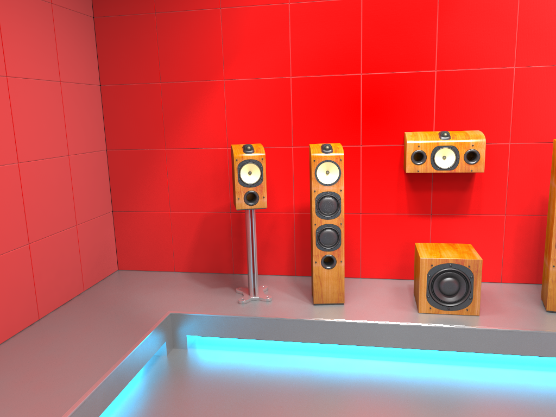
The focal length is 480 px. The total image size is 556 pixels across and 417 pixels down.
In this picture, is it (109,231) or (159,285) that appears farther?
(109,231)

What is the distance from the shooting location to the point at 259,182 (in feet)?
10.2

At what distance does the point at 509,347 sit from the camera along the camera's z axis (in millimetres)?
2758

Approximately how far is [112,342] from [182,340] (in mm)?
530

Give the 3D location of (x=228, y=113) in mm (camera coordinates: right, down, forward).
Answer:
(-367, -712, 3596)

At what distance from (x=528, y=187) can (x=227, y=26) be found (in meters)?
2.39

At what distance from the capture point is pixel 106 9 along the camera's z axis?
361 centimetres

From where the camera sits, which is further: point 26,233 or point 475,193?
point 475,193

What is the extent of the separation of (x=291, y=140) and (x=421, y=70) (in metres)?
1.02

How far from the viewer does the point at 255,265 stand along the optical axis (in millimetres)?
3255

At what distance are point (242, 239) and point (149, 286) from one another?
2.57 feet

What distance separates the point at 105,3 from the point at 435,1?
2378 millimetres

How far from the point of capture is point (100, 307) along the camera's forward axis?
324 centimetres

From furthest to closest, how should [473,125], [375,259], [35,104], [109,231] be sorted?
[109,231]
[375,259]
[473,125]
[35,104]

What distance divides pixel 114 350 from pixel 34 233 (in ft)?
3.16

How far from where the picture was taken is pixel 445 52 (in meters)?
3.24

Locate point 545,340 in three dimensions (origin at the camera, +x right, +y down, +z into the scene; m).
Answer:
(1.51, 0.74, 2.71)

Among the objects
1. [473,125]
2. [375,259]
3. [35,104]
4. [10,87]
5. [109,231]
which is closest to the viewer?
[10,87]

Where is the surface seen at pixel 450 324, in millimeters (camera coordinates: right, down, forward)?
(1014, 682, 2832)

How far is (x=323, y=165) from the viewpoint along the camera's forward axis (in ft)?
9.82

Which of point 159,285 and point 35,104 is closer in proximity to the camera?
point 35,104

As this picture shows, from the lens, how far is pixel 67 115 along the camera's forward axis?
11.0 feet

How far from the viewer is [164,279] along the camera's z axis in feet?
12.3
